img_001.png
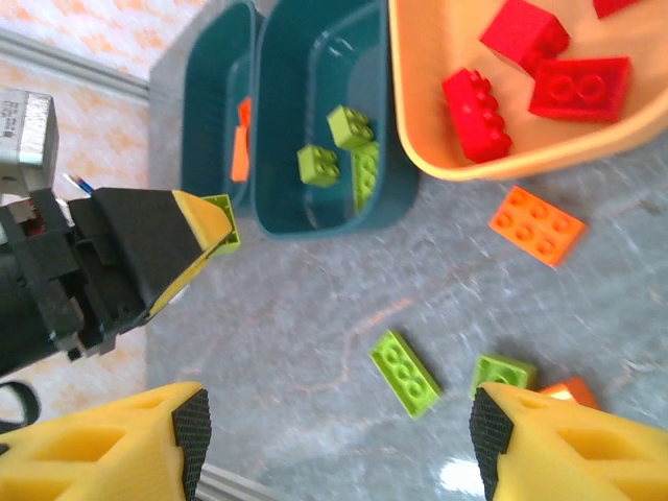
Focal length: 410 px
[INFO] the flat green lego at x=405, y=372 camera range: 33 cm
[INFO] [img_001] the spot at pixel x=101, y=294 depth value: 18 cm
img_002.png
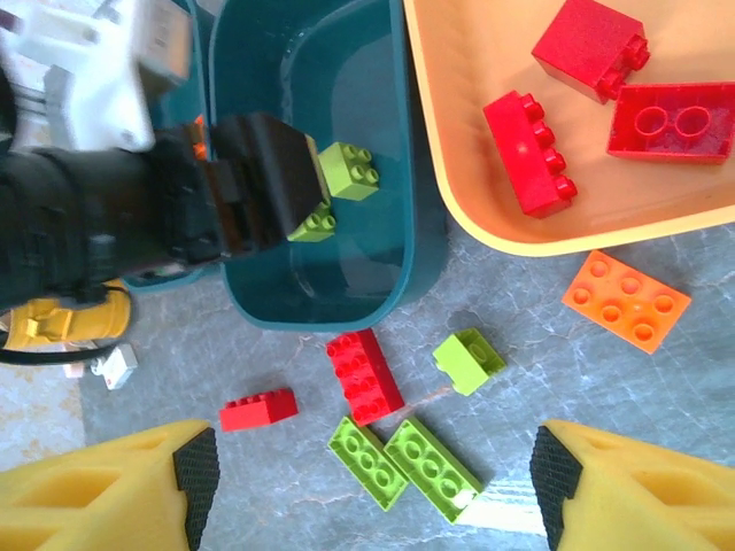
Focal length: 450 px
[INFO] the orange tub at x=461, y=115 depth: 25 cm
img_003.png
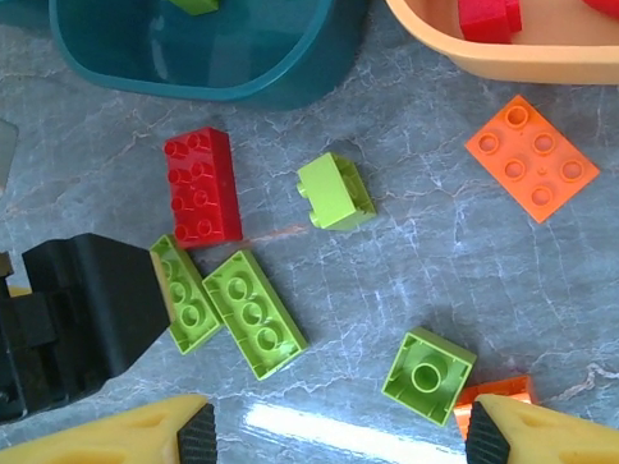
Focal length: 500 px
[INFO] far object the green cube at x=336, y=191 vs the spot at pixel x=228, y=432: The spot at pixel x=228, y=432
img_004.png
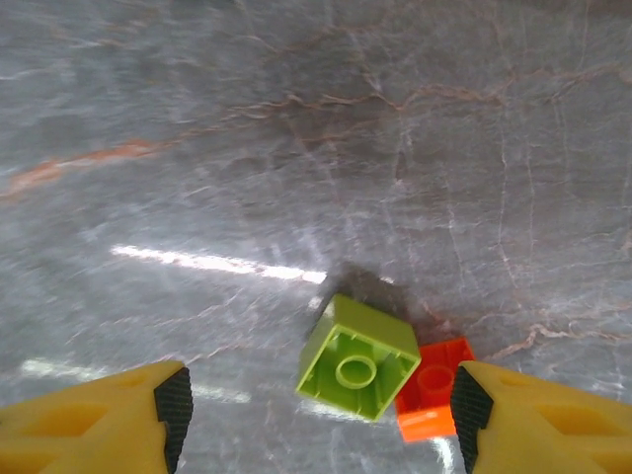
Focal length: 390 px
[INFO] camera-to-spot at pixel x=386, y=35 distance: 11 cm
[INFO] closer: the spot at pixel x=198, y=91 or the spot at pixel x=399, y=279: The spot at pixel x=198, y=91
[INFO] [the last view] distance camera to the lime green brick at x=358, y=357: 13 cm
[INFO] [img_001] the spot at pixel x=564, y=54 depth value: 26 cm
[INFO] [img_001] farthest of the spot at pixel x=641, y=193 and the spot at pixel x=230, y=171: The spot at pixel x=230, y=171
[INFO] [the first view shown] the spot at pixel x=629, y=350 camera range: 23 cm
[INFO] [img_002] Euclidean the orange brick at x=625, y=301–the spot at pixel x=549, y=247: 6 cm
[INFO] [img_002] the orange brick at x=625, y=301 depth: 22 cm
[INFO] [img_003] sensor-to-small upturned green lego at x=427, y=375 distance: 22 cm
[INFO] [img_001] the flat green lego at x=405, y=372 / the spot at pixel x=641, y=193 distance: 20 cm
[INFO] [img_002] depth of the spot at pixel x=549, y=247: 19 cm
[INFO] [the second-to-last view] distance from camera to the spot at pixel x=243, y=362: 29 cm
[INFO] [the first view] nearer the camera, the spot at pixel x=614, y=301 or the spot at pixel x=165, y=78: The spot at pixel x=614, y=301
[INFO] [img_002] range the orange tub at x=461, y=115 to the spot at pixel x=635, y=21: 9 cm
